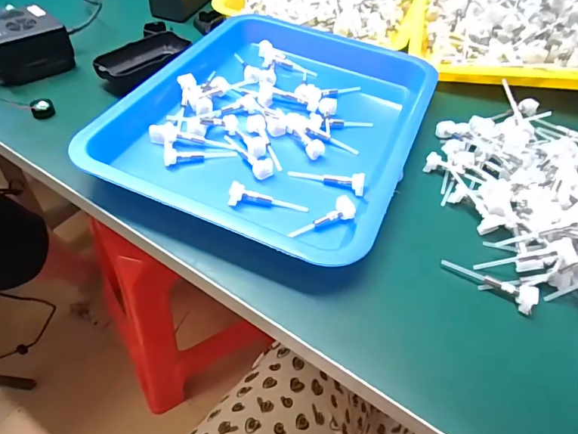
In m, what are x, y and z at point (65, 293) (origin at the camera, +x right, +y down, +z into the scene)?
(-0.622, 0.213, 1.139)

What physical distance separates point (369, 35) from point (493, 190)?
286 millimetres

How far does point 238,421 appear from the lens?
458mm

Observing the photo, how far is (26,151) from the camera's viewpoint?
0.38 meters

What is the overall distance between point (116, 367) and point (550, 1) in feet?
3.62

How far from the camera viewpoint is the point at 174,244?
0.33 metres

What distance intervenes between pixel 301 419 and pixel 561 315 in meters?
0.29

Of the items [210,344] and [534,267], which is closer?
[534,267]

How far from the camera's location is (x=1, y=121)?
1.317 ft

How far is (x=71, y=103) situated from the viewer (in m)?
0.44

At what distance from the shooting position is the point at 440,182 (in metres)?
0.40

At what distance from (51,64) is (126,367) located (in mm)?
799

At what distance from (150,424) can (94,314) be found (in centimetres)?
33.4

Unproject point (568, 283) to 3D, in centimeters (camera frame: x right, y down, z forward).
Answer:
(20.7, 4.9, 31.9)

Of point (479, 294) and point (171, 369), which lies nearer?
point (479, 294)

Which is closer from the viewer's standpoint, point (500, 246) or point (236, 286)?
point (236, 286)

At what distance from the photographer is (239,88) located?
44.6cm

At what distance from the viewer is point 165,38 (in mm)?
510

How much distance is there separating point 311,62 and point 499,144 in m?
0.23

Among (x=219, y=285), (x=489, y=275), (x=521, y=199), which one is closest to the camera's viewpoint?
(x=219, y=285)

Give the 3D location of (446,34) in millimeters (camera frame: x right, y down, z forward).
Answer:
(204, -236, 553)

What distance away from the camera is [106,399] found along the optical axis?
3.217 ft

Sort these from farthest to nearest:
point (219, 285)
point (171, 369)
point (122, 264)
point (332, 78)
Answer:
point (171, 369), point (122, 264), point (332, 78), point (219, 285)
